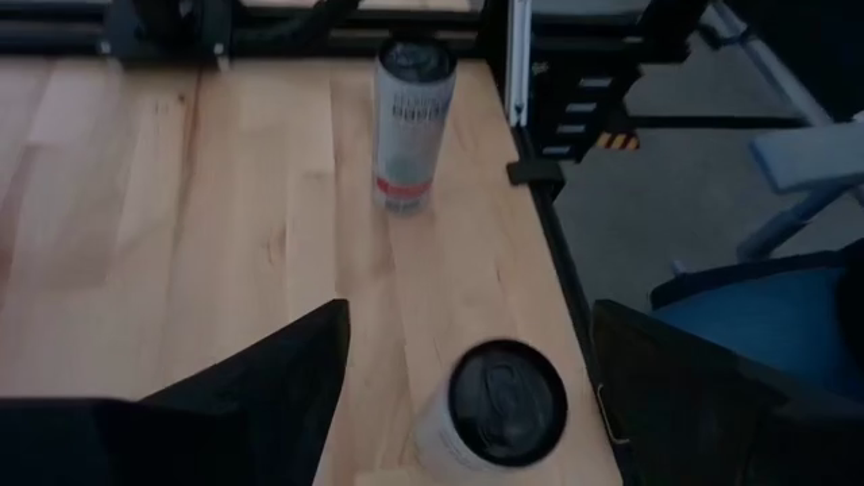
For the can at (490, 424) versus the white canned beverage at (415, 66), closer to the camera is the can.
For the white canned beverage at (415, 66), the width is 5.1 cm.
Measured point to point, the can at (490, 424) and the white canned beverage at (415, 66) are 22.4 cm apart.
